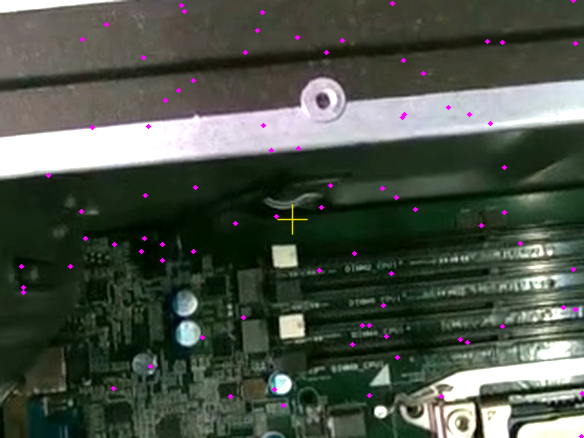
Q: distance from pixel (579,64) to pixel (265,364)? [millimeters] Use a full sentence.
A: The segment joining pixel (579,64) and pixel (265,364) has a length of 159 mm.
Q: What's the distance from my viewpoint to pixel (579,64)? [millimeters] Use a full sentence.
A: The camera sees pixel (579,64) at a depth of 82 mm.
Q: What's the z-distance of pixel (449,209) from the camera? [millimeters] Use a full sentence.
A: The distance from the camera to pixel (449,209) comes out to 232 mm.
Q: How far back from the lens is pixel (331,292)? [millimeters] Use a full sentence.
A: Pixel (331,292) appears at a camera distance of 224 mm.
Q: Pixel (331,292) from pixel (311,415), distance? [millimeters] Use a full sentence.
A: The distance separating pixel (331,292) and pixel (311,415) is roughly 38 mm.
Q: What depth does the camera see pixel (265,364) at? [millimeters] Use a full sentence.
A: Along the camera's viewing axis, pixel (265,364) is 223 mm out.
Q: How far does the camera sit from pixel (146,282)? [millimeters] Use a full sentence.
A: Pixel (146,282) has a depth from the camera of 226 mm.
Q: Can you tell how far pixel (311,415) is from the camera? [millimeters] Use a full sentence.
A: From the lens, pixel (311,415) is about 222 mm away.
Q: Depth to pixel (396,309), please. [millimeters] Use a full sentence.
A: Measured from the camera, pixel (396,309) is 226 mm away.
